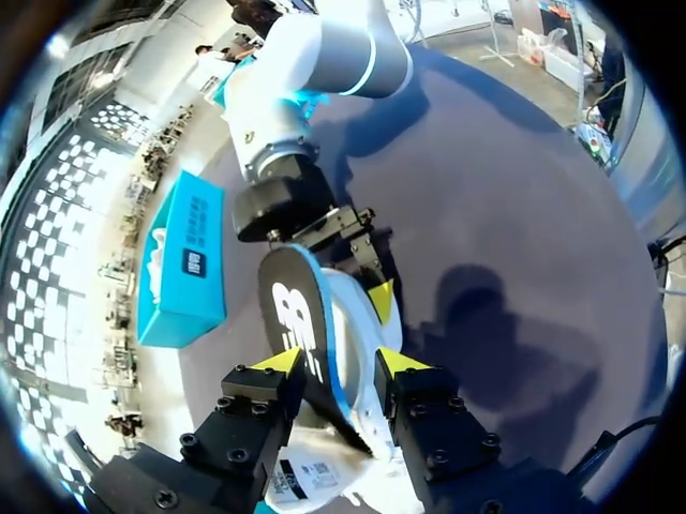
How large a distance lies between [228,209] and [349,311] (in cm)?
45.7

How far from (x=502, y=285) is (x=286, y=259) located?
198 millimetres

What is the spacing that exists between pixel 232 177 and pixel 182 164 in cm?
558.7

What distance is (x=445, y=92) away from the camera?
0.860ft

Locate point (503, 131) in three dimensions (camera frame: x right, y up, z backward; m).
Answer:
(0.214, 0.173, -0.204)

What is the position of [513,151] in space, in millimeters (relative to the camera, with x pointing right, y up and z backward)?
(213, 137, -194)

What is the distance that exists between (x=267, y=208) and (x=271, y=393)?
0.130 meters

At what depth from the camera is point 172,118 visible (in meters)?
4.878

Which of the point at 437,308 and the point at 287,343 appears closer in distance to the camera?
the point at 287,343

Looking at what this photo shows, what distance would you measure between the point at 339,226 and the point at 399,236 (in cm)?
8.7

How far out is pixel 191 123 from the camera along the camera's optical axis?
537.3cm

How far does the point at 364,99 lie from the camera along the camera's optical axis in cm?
34.8

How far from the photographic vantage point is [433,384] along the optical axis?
72 mm

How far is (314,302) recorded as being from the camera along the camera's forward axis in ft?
0.417

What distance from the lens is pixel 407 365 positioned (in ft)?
0.297

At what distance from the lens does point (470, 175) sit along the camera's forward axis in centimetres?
22.2

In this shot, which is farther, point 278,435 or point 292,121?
point 292,121

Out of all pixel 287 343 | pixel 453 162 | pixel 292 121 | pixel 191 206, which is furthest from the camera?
pixel 191 206

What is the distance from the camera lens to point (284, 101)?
0.690 feet

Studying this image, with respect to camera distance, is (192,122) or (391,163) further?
(192,122)

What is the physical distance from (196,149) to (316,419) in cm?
555.0

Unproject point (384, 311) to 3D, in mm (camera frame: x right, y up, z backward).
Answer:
(39, -44, -199)

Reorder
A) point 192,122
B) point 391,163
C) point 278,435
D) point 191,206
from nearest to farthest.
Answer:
point 278,435
point 391,163
point 191,206
point 192,122
